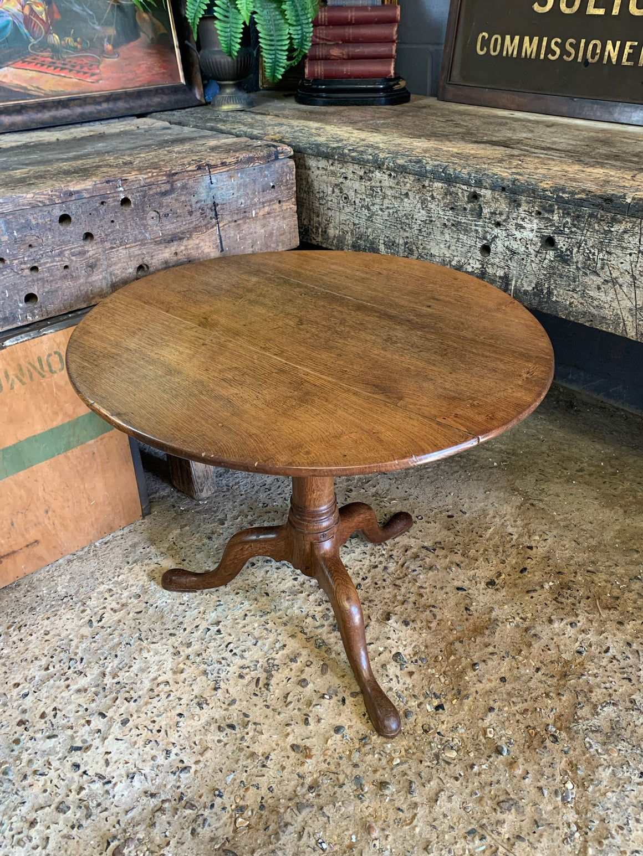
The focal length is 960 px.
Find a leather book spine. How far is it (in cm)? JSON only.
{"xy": [348, 68], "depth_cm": 262.6}
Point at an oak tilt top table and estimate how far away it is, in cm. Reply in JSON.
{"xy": [310, 391], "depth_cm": 156.9}
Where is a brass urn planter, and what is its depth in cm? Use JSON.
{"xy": [224, 67], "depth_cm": 257.0}
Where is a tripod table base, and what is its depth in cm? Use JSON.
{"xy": [321, 563], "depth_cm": 190.1}
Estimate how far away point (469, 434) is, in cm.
146.6
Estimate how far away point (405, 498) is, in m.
2.315
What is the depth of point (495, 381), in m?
1.576
